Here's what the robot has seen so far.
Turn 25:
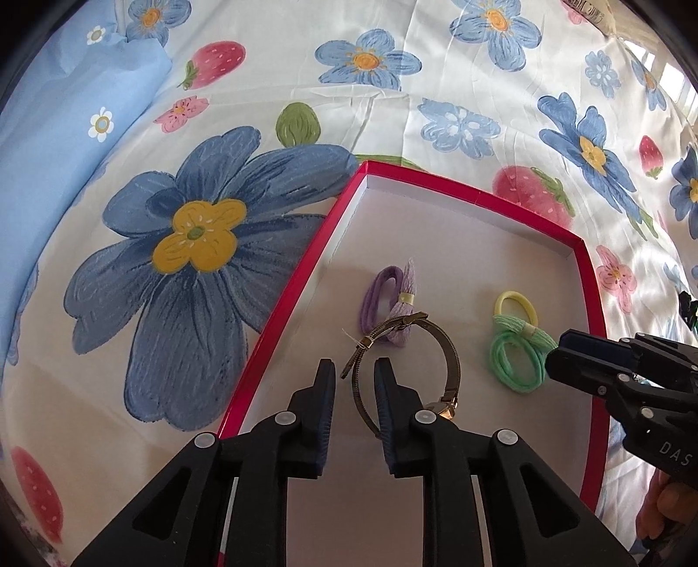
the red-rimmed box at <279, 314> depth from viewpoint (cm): 13.5
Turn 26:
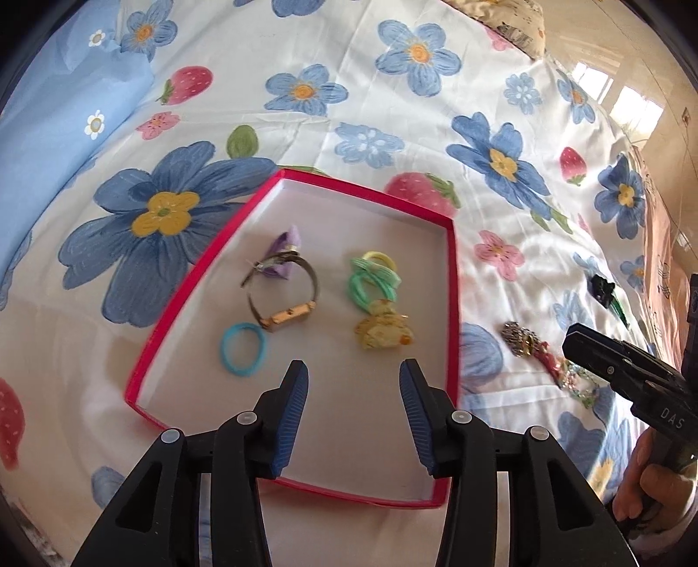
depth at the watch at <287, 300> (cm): 21.8
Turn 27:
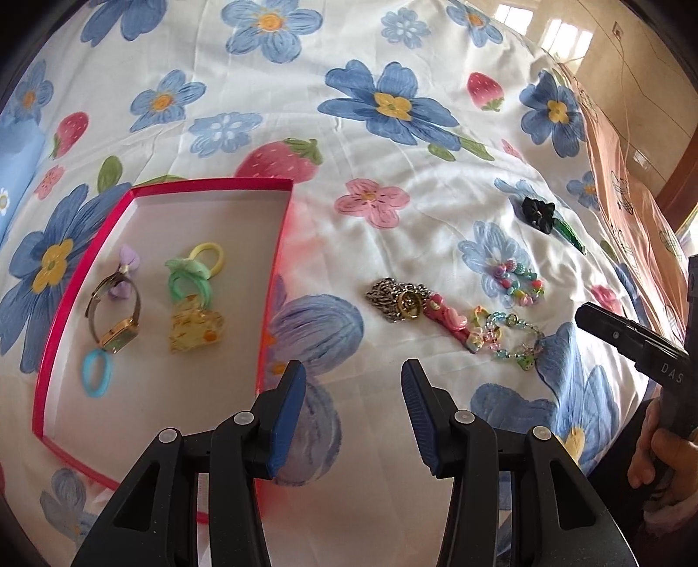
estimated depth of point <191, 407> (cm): 14.6
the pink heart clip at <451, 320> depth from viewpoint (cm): 20.2
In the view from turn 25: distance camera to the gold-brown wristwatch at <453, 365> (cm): 13.3
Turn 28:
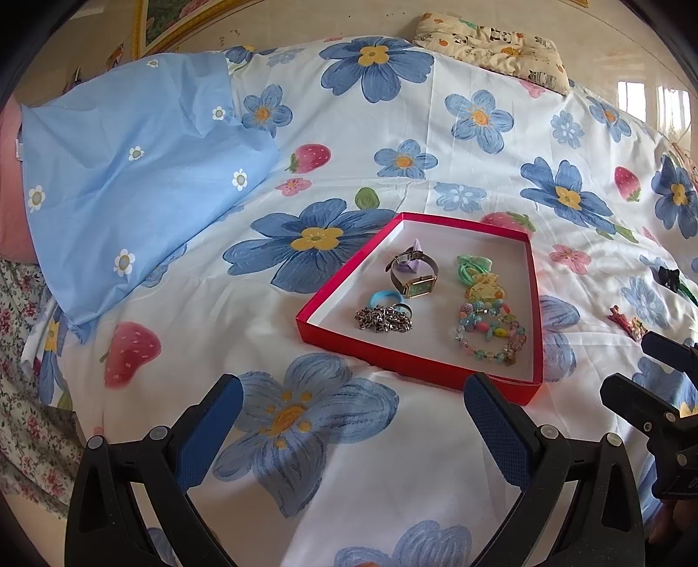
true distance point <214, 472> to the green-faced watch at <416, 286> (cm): 25.7
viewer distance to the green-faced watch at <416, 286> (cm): 28.2
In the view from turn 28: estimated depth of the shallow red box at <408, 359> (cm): 19.2
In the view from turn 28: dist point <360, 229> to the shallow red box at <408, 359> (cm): 28.2
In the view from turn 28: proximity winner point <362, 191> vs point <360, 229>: point <360, 229>
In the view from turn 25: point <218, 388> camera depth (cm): 13.1
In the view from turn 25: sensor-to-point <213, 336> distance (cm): 14.6
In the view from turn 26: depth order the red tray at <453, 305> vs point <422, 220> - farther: point <422, 220>
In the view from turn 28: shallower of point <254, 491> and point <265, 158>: point <254, 491>
